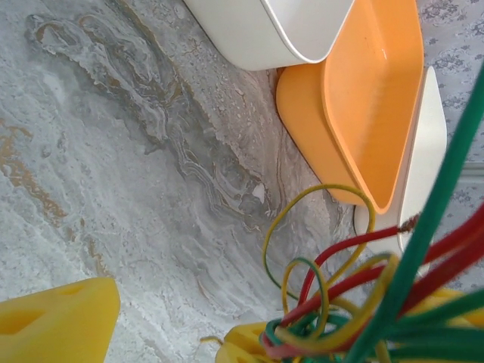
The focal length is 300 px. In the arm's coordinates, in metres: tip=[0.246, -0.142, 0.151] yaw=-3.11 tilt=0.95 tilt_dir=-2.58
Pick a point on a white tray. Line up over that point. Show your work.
White tray: at (259, 34)
Where the gripper would land: (79, 235)
Error right in the image ≈ 0.099 m
Error up in the image ≈ 0.139 m
Image right, in the arm's axes = (cos(yaw), sin(yaw)) = (cos(-3.11), sin(-3.11)) = (-1.000, -0.032)
Image up, in the arm's axes = (-sin(yaw), cos(yaw)) = (0.032, -1.000)
Move = error right · image right + error up · image up = 0.099 · (-1.000, -0.032) + 0.139 · (0.032, -1.000) = (-0.095, -0.142) m
Goal = tip + move = (0.246, -0.142) + (-0.095, -0.142) = (0.151, -0.284) m
Distance to move = √((-0.095)² + (-0.142)²) = 0.171 m
Lined up before moving (within 0.02 m)? 0.171 ≥ 0.02, so no
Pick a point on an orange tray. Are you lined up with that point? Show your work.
Orange tray: at (346, 106)
Where the gripper would land: (79, 235)
Error right in the image ≈ 0.371 m
Error up in the image ≈ 0.141 m
Image right, in the arm's axes = (cos(yaw), sin(yaw)) = (cos(-3.11), sin(-3.11)) = (-1.000, -0.032)
Image up, in the arm's axes = (-sin(yaw), cos(yaw)) = (0.032, -1.000)
Move = error right · image right + error up · image up = 0.371 · (-1.000, -0.032) + 0.141 · (0.032, -1.000) = (-0.366, -0.153) m
Goal = tip + move = (0.246, -0.142) + (-0.366, -0.153) = (-0.120, -0.295) m
Distance to move = √((-0.366)² + (-0.153)²) = 0.397 m
Lined up (within 0.02 m)? 0.397 ≥ 0.02, so no
